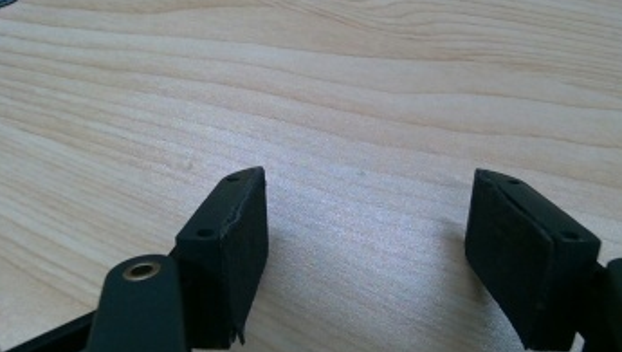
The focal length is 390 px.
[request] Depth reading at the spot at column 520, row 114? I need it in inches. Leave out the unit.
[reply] 5.0
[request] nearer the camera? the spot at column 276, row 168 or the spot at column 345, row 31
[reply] spot at column 276, row 168
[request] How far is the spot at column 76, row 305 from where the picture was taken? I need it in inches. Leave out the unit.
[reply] 4.1
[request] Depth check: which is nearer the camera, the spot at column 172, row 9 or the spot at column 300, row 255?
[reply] spot at column 300, row 255
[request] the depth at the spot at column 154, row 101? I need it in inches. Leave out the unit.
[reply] 5.4
